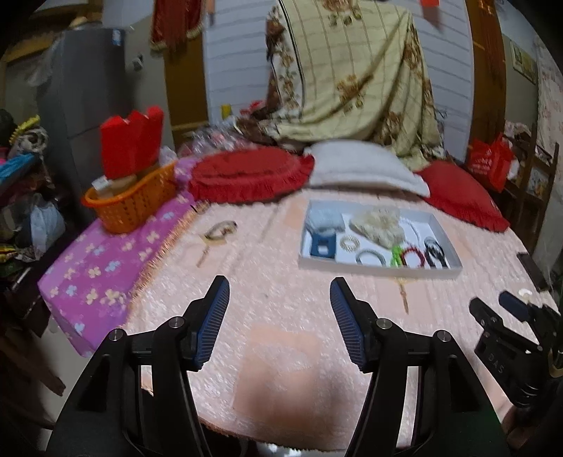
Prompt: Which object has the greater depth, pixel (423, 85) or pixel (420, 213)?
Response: pixel (423, 85)

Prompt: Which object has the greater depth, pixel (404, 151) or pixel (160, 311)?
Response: pixel (404, 151)

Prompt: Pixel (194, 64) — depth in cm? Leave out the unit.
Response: 104.8

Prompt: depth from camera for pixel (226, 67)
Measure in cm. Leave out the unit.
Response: 106.3

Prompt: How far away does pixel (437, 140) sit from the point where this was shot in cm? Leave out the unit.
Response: 93.6

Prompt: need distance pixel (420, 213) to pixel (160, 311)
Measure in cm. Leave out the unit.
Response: 62.9

